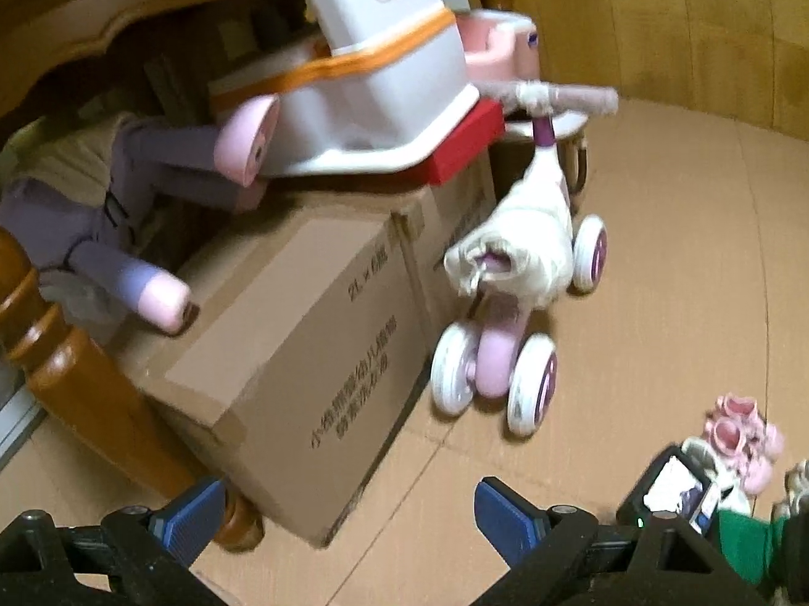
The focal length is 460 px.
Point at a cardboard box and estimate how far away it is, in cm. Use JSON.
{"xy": [290, 383], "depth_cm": 47.8}
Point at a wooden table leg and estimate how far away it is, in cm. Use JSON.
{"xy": [70, 378], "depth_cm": 36.6}
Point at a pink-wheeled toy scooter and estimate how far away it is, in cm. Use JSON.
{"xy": [526, 253], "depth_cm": 46.2}
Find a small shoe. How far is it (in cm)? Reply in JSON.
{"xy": [742, 409], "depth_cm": 47.6}
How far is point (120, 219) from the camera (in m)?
0.576
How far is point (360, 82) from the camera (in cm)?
46.2
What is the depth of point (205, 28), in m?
1.023
